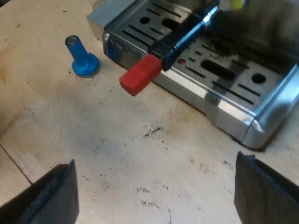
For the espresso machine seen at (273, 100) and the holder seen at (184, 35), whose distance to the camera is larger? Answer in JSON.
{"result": "espresso machine"}
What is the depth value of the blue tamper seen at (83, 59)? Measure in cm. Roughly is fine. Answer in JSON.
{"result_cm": 51}
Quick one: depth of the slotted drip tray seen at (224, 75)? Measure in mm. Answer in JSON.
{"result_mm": 421}
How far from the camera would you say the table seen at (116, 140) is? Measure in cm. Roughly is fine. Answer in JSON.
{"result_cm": 46}
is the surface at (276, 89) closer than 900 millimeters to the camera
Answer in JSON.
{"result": true}
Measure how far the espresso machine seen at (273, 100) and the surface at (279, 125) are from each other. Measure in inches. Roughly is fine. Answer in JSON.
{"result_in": 2}
